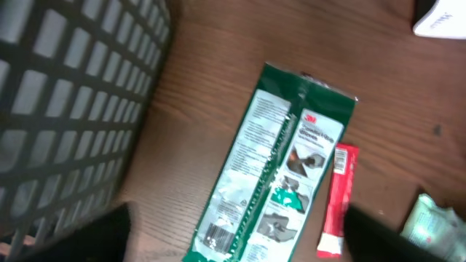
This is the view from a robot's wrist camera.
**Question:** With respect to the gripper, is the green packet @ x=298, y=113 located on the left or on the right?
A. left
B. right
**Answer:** B.

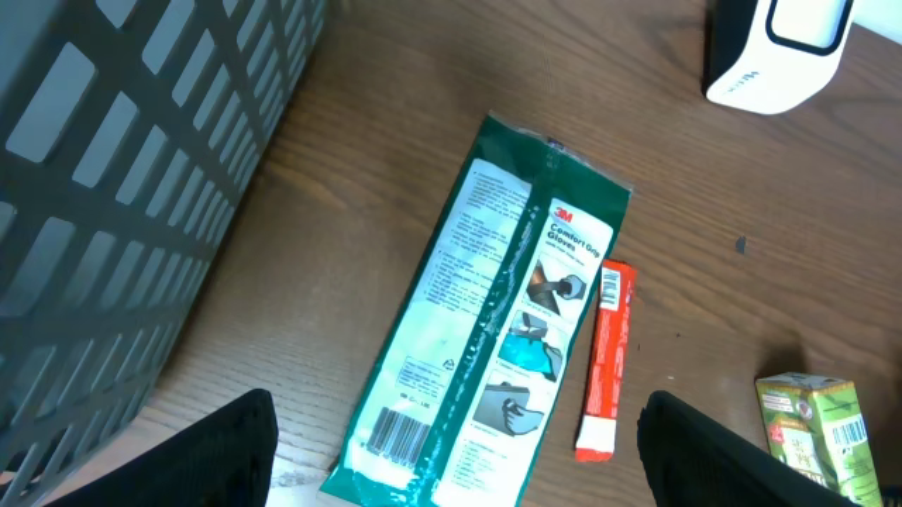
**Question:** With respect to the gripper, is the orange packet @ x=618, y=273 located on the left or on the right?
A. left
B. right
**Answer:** B.

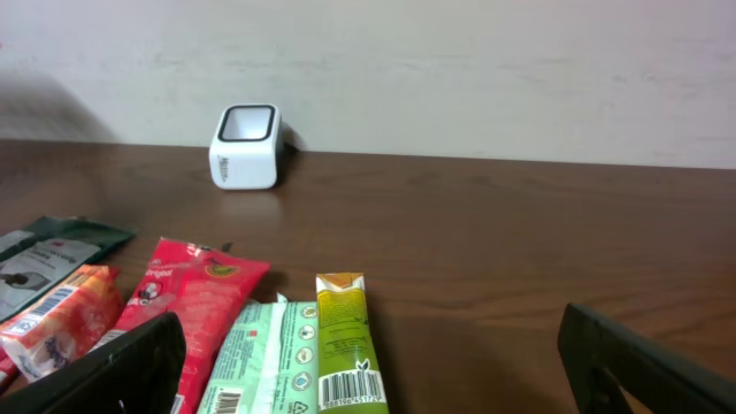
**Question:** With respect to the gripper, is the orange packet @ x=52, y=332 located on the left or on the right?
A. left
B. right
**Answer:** A.

